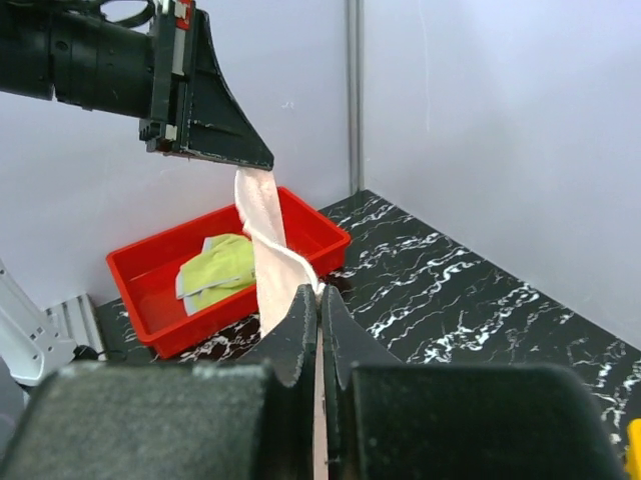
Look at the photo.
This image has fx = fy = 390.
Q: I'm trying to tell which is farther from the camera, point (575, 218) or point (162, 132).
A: point (575, 218)
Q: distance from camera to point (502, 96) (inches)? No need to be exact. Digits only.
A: 26
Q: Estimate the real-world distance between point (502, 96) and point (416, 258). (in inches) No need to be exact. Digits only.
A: 14
